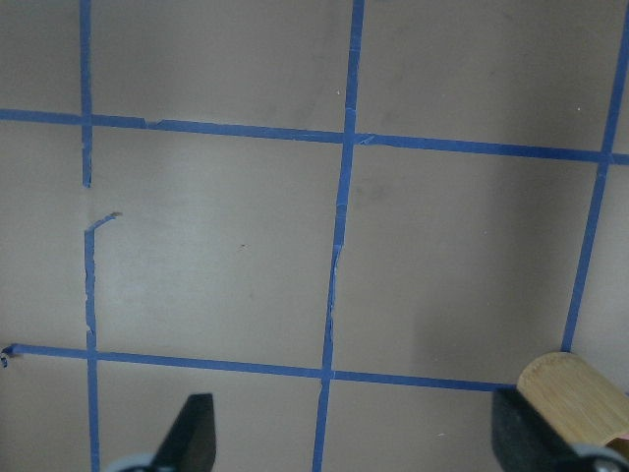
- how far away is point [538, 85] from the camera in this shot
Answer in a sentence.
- By my estimate, point [538, 85] is 40.4 centimeters from the camera.
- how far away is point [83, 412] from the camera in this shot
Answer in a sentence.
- By my estimate, point [83, 412] is 48.5 centimeters from the camera.
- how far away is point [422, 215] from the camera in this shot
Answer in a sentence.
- By my estimate, point [422, 215] is 43.2 centimeters from the camera.
